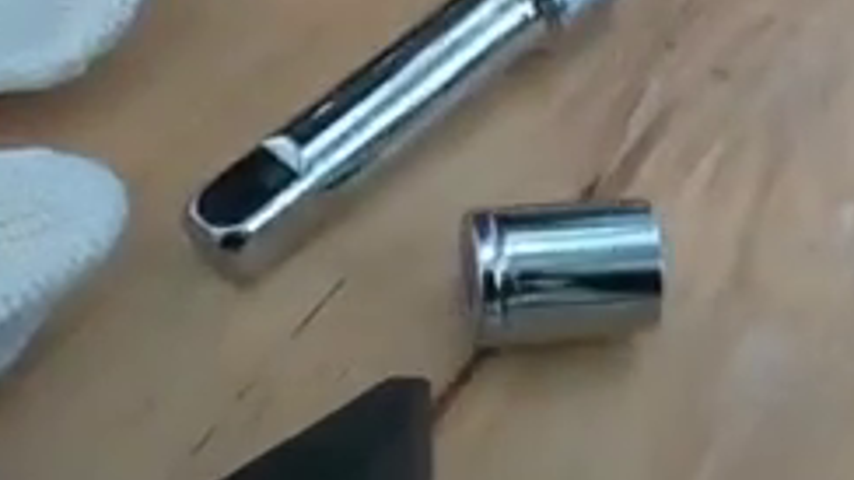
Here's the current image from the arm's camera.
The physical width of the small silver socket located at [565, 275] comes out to 1.5 cm.
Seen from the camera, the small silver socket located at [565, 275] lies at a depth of 12.6 cm.
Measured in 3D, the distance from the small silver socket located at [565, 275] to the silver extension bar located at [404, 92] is 3.2 cm.
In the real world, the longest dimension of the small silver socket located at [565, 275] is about 2.2 cm.
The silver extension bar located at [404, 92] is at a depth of 13.9 cm.
